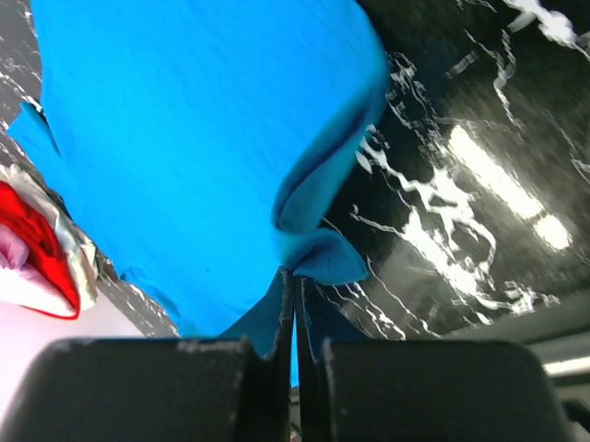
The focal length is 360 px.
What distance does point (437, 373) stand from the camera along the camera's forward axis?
32mm

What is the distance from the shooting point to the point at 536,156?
0.174 meters

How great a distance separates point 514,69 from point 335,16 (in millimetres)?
93

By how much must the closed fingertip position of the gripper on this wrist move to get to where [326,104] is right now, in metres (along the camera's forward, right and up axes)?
(0.073, 0.019, 0.094)

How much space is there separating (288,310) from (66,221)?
0.709 metres

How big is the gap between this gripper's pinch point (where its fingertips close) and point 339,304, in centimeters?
20.3

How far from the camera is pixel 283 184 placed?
0.280 meters

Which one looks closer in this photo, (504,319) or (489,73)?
(489,73)

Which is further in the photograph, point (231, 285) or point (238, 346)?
point (231, 285)

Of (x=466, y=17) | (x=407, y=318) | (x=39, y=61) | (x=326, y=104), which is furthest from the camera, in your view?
(x=39, y=61)

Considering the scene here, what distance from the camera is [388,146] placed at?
0.218m

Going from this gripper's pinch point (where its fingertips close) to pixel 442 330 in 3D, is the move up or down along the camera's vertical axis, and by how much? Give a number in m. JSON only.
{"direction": "down", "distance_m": 0.063}

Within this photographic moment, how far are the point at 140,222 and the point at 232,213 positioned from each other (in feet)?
0.677

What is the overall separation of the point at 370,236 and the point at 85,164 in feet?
1.375

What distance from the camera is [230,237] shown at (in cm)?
37.9

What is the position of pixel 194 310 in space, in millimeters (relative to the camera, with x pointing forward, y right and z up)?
(555, -160, -132)

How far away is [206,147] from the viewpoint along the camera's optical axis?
0.319 meters

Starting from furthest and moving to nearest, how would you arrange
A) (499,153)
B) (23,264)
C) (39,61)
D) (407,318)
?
(23,264) → (39,61) → (407,318) → (499,153)

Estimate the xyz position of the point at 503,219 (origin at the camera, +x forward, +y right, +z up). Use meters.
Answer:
(0.202, 0.116, 0.003)

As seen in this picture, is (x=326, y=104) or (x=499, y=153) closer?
(x=499, y=153)

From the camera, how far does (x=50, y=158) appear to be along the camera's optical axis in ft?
1.791

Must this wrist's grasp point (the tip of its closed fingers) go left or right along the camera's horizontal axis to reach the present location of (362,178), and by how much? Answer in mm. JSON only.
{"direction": "right", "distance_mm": 45}

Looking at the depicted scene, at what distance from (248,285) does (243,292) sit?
0.020 metres

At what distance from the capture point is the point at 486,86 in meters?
0.170

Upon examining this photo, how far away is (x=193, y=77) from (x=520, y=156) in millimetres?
231

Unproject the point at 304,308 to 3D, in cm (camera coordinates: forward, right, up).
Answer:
(9.6, 0.2, -2.2)

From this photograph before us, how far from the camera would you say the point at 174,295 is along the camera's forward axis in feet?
1.900
